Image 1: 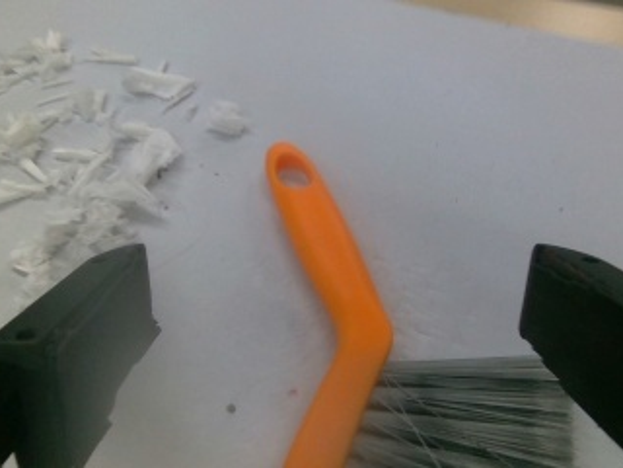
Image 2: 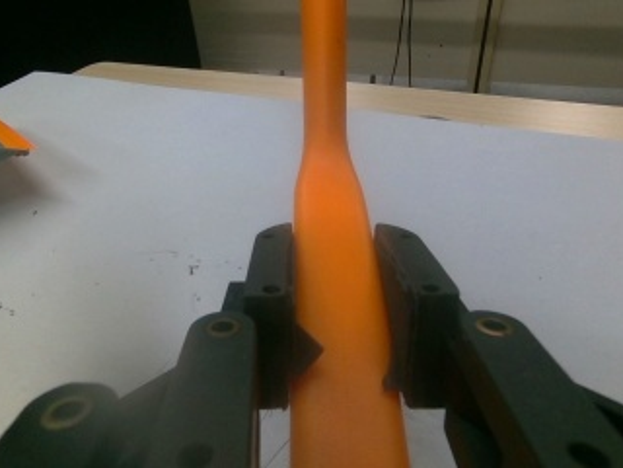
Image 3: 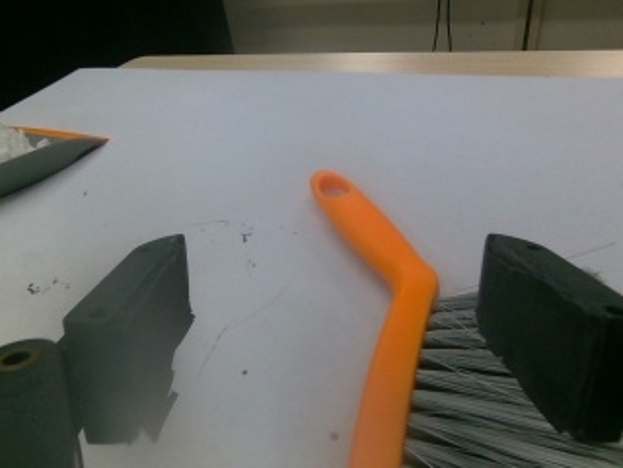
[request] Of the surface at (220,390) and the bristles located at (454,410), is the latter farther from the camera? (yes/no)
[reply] no
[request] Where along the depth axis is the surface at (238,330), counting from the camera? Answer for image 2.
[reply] Maybe 7.1 centimetres.
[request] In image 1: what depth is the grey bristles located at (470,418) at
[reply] 14.2 centimetres, roughly.
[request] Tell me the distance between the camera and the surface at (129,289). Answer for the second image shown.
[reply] 24.4 centimetres from the camera.
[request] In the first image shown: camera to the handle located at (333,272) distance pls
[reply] The camera is 16.6 centimetres from the handle located at (333,272).
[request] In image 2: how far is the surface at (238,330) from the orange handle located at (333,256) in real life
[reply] It's about 4.2 centimetres.
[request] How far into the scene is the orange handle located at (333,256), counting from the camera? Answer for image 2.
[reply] Roughly 10.7 centimetres.
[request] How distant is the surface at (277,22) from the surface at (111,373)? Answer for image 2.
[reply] Approximately 148.4 centimetres.
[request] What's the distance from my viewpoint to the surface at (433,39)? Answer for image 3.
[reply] Close to 133.0 centimetres.
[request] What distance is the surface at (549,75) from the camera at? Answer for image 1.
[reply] Looks like 25.1 centimetres.
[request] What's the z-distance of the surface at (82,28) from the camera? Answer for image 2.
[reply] Its depth is about 95.6 centimetres.
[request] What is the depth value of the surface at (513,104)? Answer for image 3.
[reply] I'd say 29.7 centimetres.
